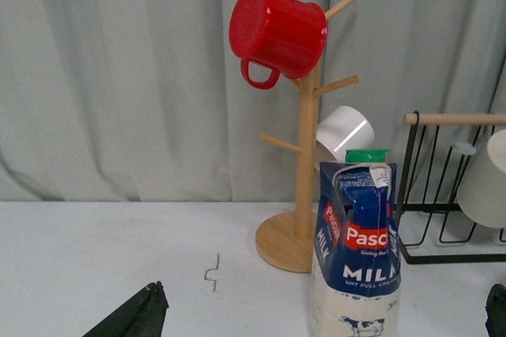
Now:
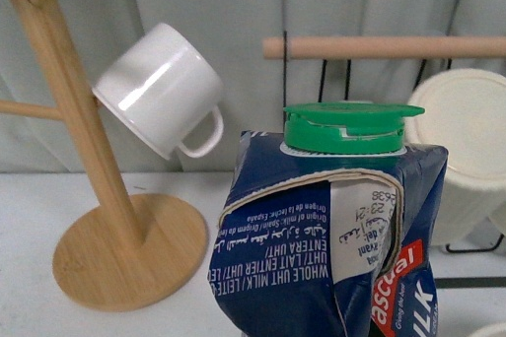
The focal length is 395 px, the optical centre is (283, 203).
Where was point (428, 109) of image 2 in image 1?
[496, 147]
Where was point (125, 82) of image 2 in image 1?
[333, 134]
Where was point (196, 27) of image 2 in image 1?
[353, 108]
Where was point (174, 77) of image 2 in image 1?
[357, 132]
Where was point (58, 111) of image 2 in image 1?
[300, 148]
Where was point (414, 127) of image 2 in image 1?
[494, 154]
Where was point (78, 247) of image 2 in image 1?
[270, 238]
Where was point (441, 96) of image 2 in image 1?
[503, 140]
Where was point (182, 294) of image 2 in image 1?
hidden
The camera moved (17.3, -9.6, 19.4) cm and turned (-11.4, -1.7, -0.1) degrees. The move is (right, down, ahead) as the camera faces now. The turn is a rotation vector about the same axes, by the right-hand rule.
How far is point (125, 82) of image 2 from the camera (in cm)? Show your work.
Same point in image 1: (333, 134)
Lens distortion: small
With the camera's turn undone = (333, 134) rotated by (11.4, 1.7, 0.1) degrees = (348, 49)
Shift in x = 348 - 125 = 223 px
Pixels from centre = 348 - 283 = 65 px
Depth = (focal length * move right - pixels from centre * move ahead) / shift = (395 * 17.3 - 65 * 19.4) / 223 = (6833.5 - 1261) / 223 = 5572.5 / 223 = 25.0 cm
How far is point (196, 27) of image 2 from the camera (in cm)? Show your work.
Same point in image 1: (353, 108)
Lens distortion: small
With the camera's turn undone = (353, 108) rotated by (11.4, 1.7, 0.1) degrees = (371, 19)
Shift in x = 371 - 196 = 175 px
Pixels from centre = 371 - 283 = 88 px
Depth = (focal length * move right - pixels from centre * move ahead) / shift = (395 * 17.3 - 88 * 19.4) / 175 = (6833.5 - 1707.2) / 175 = 5126.3 / 175 = 29.3 cm
